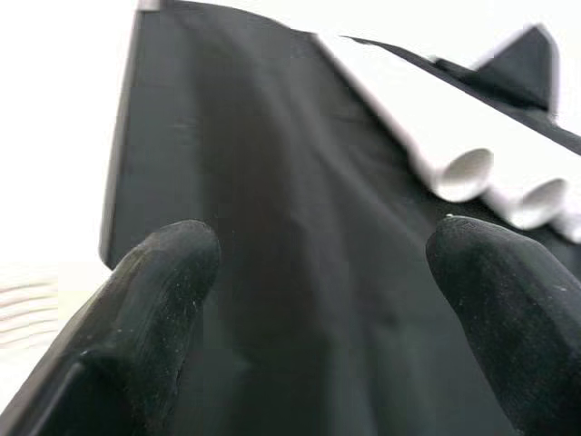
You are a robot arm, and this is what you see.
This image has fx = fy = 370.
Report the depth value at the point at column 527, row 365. around 6.4 cm
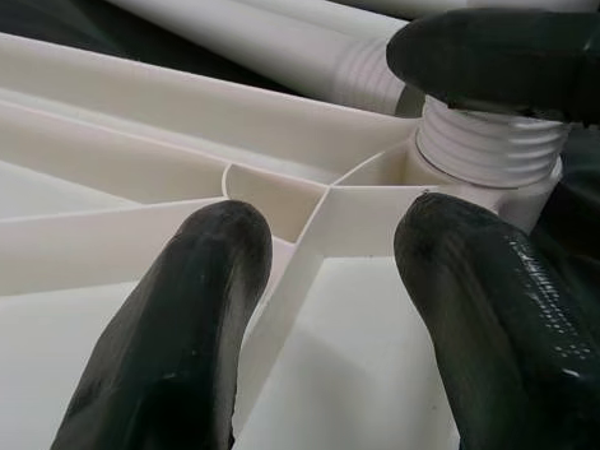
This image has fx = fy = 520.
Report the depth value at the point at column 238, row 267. around 7.9 cm
